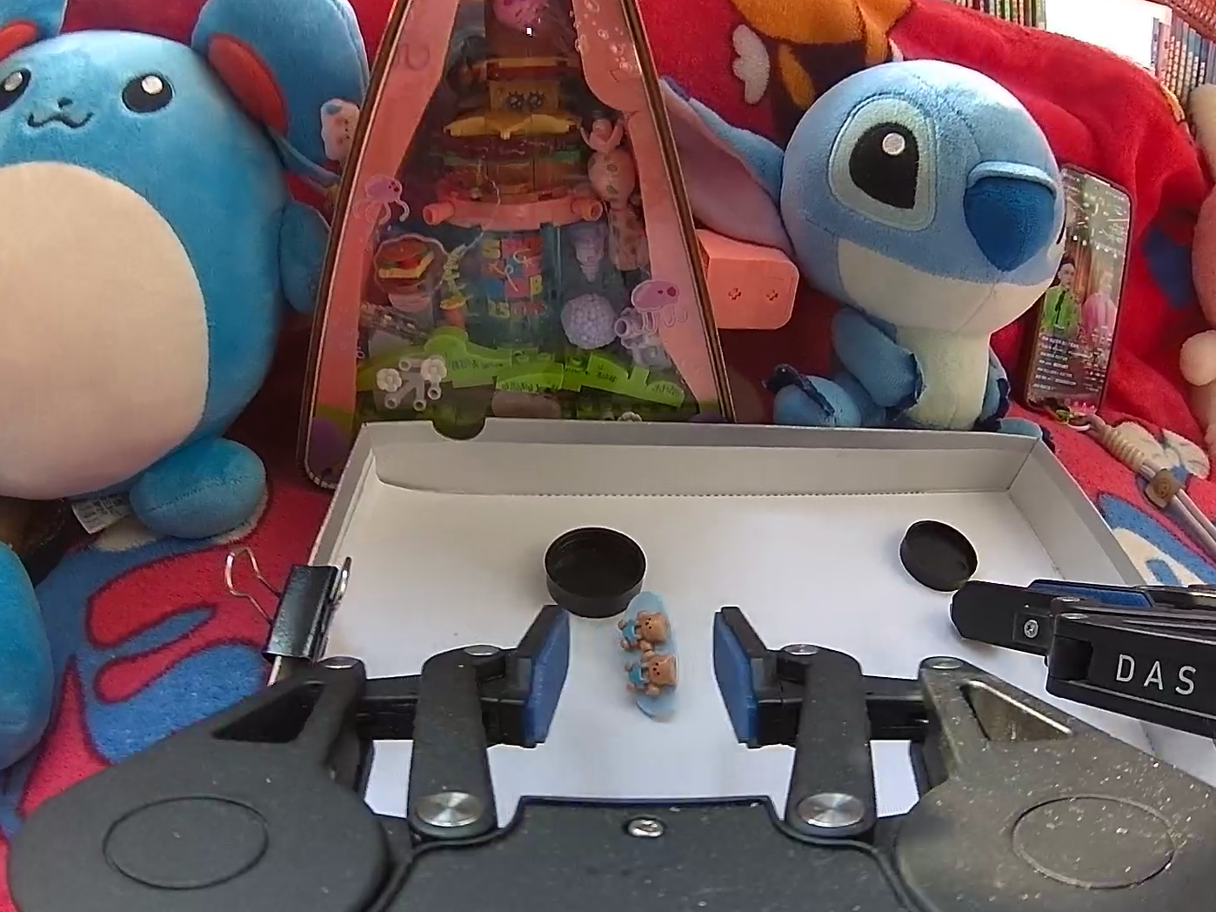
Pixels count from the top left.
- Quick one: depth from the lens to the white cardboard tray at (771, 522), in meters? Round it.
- About 0.26 m
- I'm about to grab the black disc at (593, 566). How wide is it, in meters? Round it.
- About 0.03 m
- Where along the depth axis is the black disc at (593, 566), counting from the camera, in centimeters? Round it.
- About 22 cm
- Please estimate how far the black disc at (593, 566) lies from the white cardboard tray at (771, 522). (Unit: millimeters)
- About 79 mm
